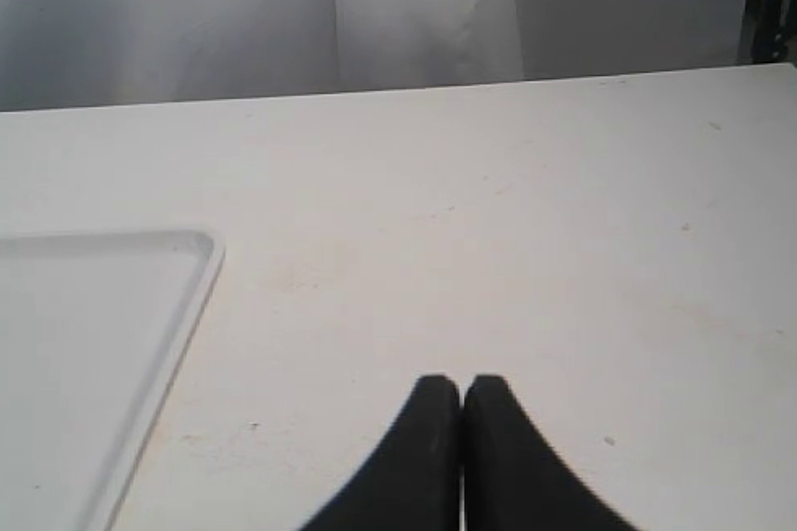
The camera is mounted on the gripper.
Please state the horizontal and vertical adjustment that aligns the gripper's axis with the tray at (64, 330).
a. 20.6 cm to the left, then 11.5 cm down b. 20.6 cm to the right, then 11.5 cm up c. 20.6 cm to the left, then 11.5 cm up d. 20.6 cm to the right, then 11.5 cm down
a. 20.6 cm to the left, then 11.5 cm down
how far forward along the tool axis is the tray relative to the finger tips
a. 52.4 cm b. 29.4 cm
b. 29.4 cm
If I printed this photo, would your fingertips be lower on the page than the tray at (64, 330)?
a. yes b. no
a. yes
